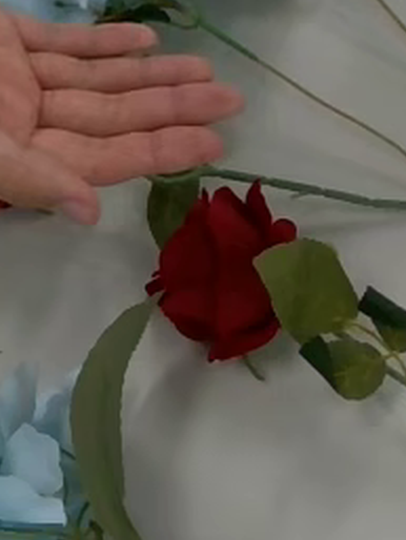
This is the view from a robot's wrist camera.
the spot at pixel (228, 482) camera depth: 0.404 m
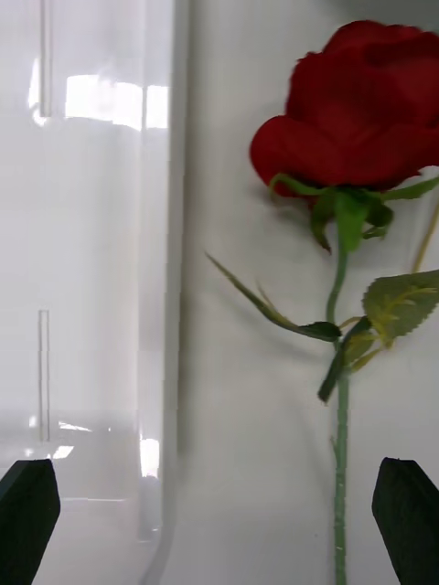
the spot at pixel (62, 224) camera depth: 0.196 m
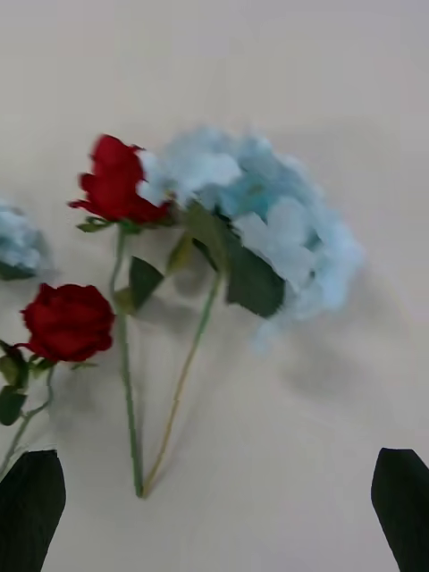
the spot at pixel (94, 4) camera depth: 0.426 m
